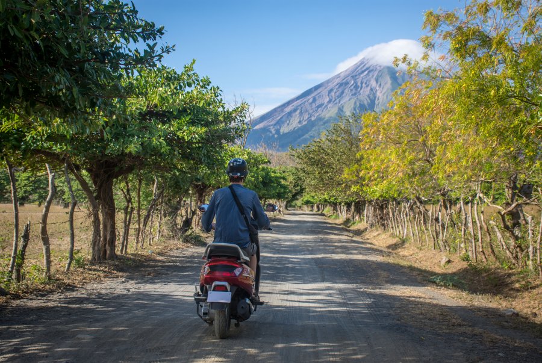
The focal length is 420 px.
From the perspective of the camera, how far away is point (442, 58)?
8.73 meters

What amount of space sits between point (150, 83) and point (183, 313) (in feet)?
17.6

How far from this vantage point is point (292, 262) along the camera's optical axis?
1270 centimetres

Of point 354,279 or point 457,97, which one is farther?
point 354,279

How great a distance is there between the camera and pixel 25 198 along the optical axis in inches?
1802

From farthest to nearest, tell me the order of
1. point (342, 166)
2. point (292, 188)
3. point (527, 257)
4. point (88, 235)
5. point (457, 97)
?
point (292, 188)
point (342, 166)
point (88, 235)
point (527, 257)
point (457, 97)

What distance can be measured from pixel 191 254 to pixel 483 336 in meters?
10.5

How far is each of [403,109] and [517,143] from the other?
6762 mm

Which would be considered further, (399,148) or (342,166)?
(342,166)

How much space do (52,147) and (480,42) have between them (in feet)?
27.1

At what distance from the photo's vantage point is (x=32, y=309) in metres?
5.92

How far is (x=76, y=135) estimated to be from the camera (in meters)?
8.25

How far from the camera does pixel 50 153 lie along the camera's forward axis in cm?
887

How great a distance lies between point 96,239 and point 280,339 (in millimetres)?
7111

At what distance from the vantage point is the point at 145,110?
9055 mm

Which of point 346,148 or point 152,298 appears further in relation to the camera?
point 346,148

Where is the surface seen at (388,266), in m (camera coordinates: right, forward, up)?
(3.45, 12.27, -2.51)

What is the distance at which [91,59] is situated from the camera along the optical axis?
4793mm

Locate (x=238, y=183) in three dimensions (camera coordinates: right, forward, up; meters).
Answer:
(-0.40, 5.15, -0.02)

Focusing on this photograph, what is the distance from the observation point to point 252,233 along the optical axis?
504cm

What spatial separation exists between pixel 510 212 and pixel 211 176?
9.98 m

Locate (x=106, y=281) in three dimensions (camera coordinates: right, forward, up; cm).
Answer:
(-337, 856, -204)

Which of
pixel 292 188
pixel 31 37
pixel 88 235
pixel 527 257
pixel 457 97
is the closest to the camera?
pixel 31 37
